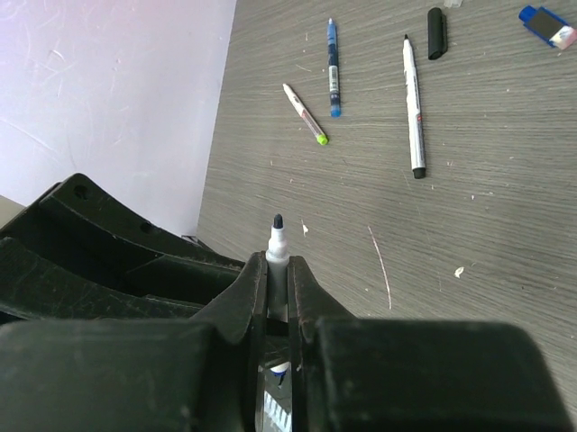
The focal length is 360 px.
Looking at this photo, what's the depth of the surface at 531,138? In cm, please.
23.4

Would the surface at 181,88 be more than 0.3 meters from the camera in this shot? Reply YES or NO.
YES

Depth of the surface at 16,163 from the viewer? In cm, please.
55.0

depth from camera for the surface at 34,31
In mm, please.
524

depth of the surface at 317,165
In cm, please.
40.9

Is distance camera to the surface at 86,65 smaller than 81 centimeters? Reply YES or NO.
YES

